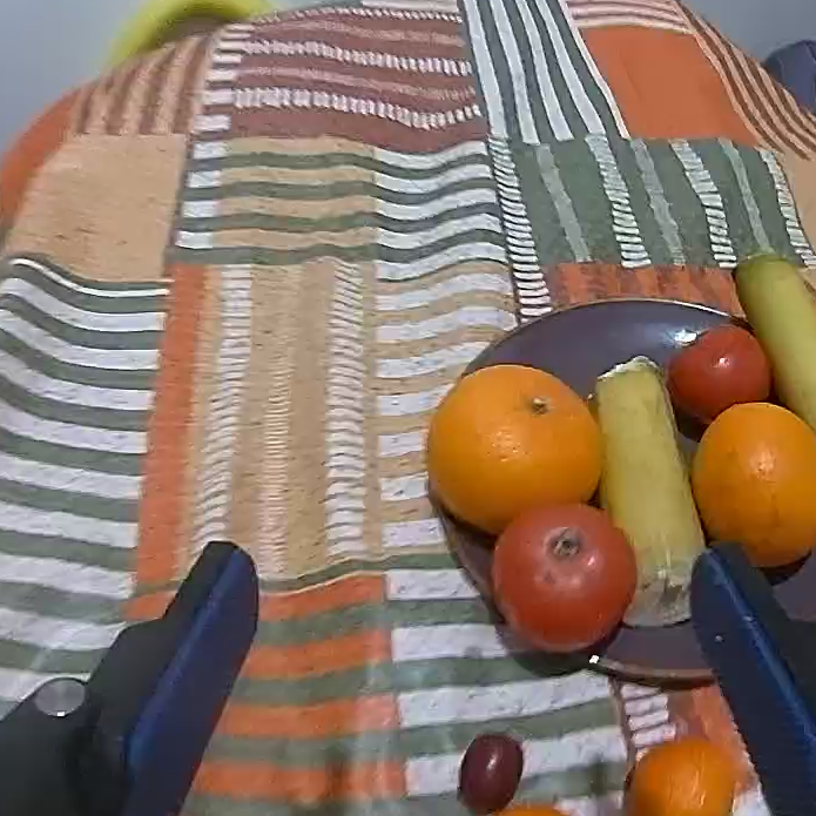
(1) Can you estimate how wide the red tomato seen at (564, 562) actually is?
Solution: 0.045 m
(2) How do the large orange seen at (511, 440) and the purple plate compare, which is closer to the camera?
Solution: The large orange
(3) What distance is the striped patchwork cloth from the camera at?
Solution: 0.382 m
